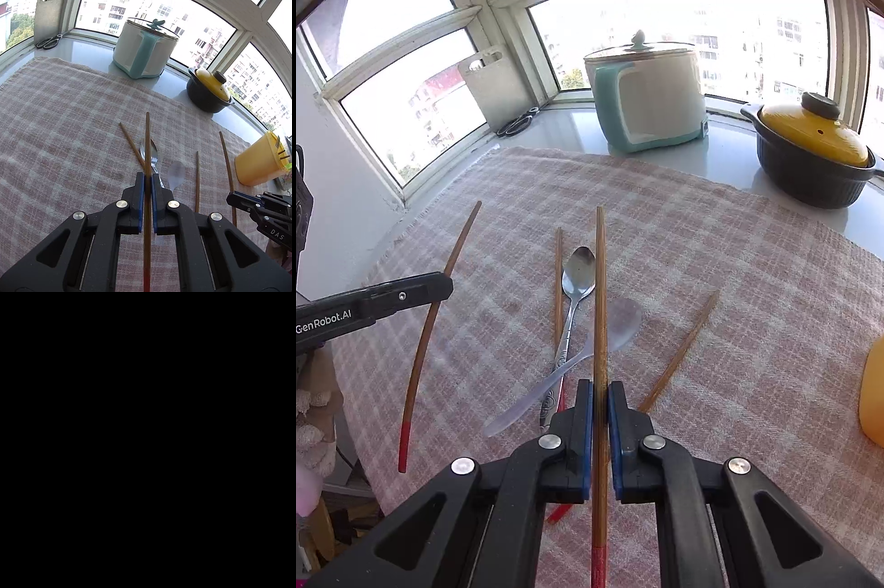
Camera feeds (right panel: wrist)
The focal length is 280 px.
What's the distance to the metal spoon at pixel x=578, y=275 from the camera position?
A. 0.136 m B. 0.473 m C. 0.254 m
C.
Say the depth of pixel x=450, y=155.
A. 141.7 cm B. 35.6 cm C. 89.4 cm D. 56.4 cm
D.
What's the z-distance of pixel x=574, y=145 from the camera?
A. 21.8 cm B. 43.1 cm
B.
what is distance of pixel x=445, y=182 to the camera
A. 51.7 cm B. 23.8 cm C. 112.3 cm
A.
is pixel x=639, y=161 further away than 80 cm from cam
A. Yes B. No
B.
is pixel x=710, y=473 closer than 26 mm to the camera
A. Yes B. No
B.
